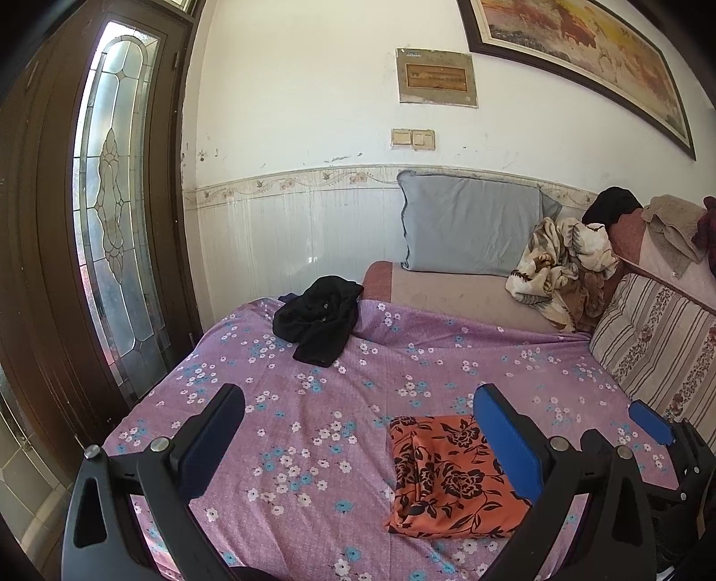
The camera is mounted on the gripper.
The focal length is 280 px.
Camera distance of the spot at (448, 183)? -> 0.887 metres
The spot at (459, 467) further away than the spot at (383, 439)? Yes or no? -> no
how far is it the spot at (286, 334) to the spot at (399, 89) -> 1.046 metres
Please report the distance between the lens and the spot at (355, 107). -> 0.902 metres
Find the distance between the spot at (286, 334) and the camera. -> 0.814 metres
What's the camera's distance to the spot at (183, 294)? -> 1.126 metres
what is distance between the spot at (355, 107) and the spot at (183, 294) -> 1.139 metres
